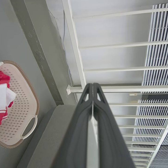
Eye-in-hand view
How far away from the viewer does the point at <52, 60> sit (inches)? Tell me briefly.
Depth: 32.6in.
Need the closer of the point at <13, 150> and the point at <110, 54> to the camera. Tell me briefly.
Should be the point at <13, 150>.
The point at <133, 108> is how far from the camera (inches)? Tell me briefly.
It's about 48.6in away.
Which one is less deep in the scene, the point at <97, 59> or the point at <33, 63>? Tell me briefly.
The point at <33, 63>, by the look of it.
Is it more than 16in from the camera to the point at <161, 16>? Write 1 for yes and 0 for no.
1
